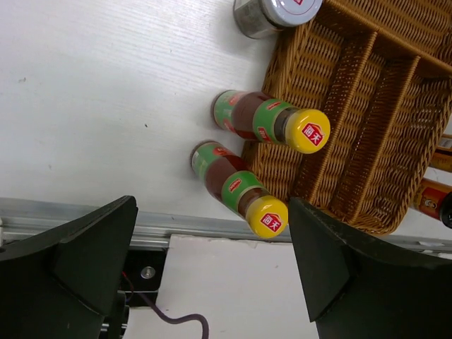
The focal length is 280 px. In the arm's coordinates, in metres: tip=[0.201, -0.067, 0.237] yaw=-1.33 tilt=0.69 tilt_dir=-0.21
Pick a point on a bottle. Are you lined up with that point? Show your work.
Bottle: pixel (223, 172)
Spot straight below the gripper: (158, 138)
Offset right in the image ≈ 0.049 m
Offset up in the image ≈ -0.019 m
Image right, in the arm's axes = (cos(yaw), sin(yaw)) = (cos(-1.33), sin(-1.33)) = (0.238, -0.971)
Image up, in the arm's axes = (-sin(yaw), cos(yaw)) = (0.971, 0.238)
Move = offset right * image right + offset up * image up = 0.049 * (0.238, -0.971) + (-0.019) * (0.971, 0.238) = (-0.007, -0.052) m
Target = tip + move = (0.201, -0.067) + (-0.007, -0.052) = (0.194, -0.119) m
Distance to move = sqrt((-0.007)^2 + (-0.052)^2) = 0.052 m
Lined up (within 0.02 m)? 0.052 >= 0.02, so no
